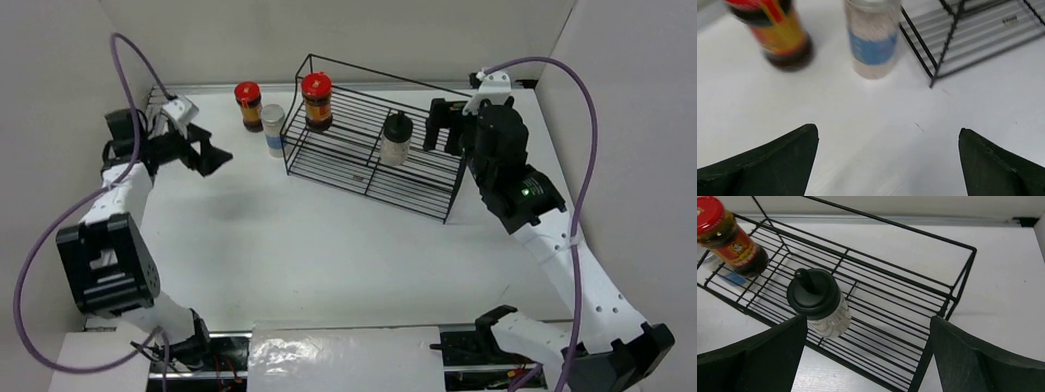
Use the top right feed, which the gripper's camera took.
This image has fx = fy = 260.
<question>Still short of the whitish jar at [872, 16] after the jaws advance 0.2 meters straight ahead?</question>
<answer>No.</answer>
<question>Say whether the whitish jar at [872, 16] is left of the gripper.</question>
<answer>Yes.</answer>
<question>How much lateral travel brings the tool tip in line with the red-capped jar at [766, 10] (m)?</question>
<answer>Left 0.121 meters.</answer>
